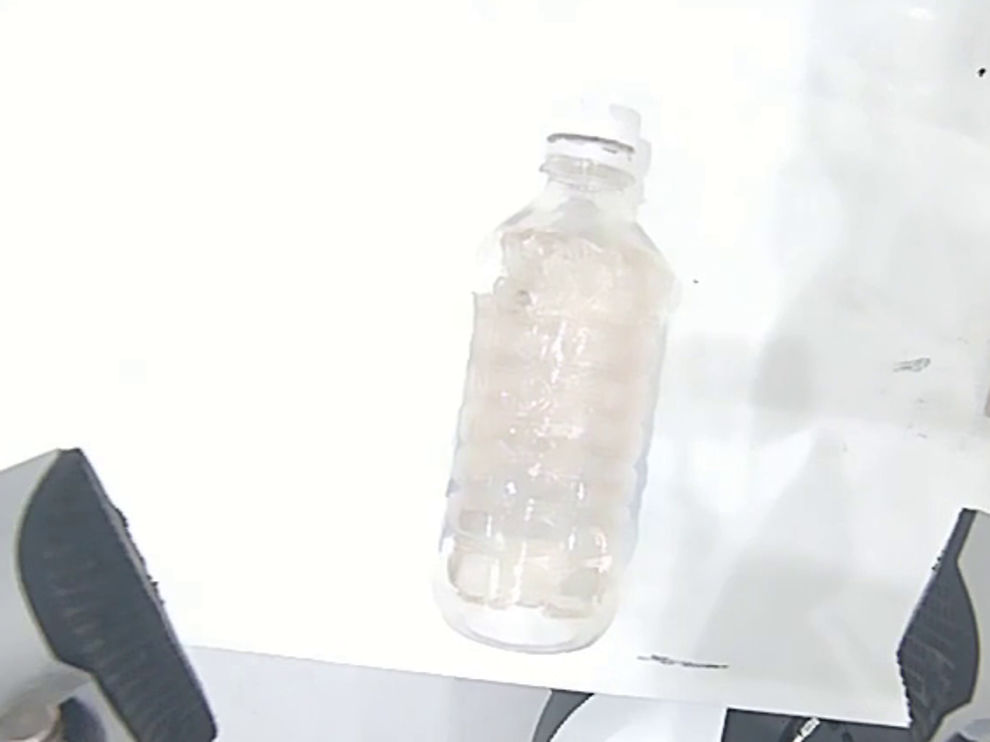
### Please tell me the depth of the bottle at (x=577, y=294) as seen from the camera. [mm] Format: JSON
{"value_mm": 264}

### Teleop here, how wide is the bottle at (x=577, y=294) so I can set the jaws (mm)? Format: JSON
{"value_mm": 64}

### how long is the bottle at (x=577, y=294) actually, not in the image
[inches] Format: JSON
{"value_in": 8}

